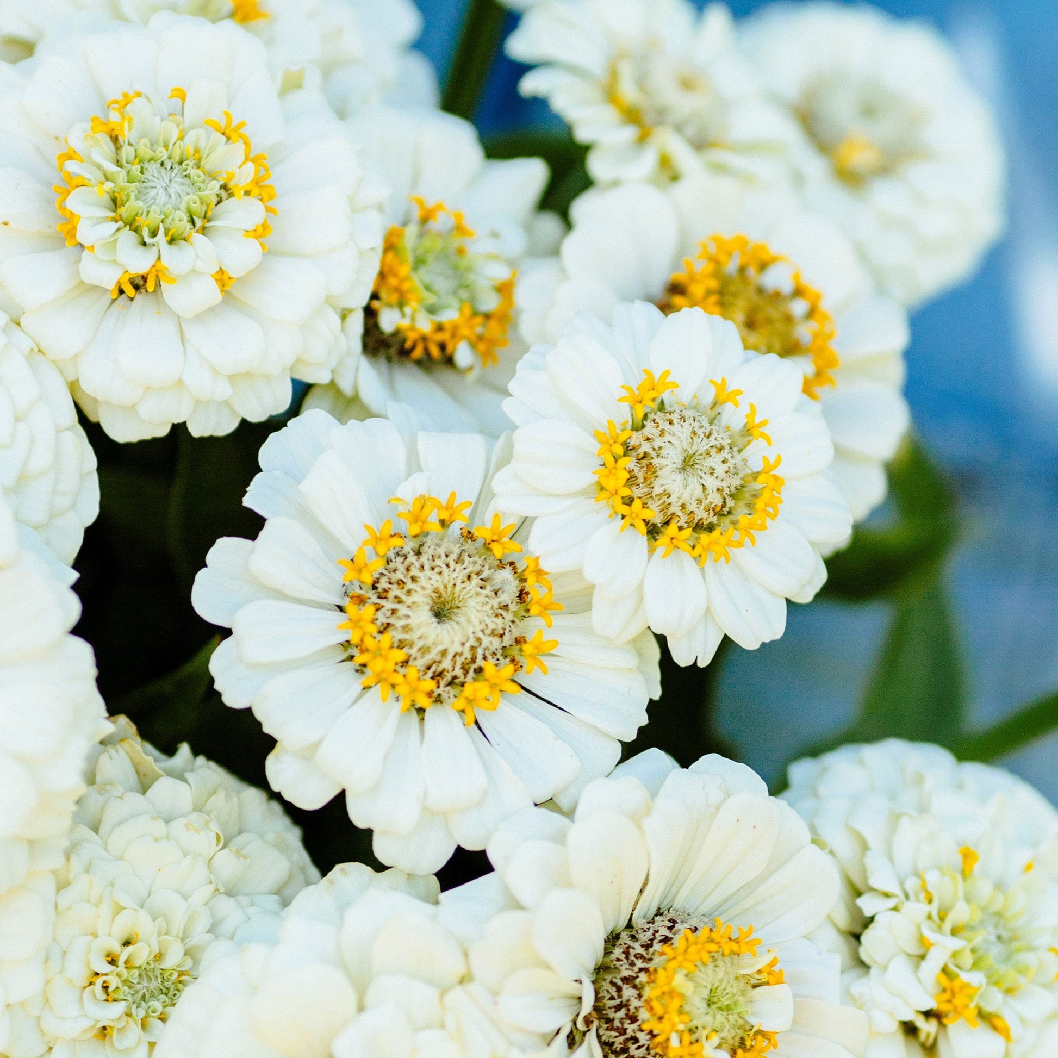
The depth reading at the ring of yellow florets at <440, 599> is 0.171 m.
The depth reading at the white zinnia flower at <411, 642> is 0.169 m.
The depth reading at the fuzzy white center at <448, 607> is 0.171 m.
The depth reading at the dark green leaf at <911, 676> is 0.240 m.
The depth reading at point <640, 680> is 0.170 m.
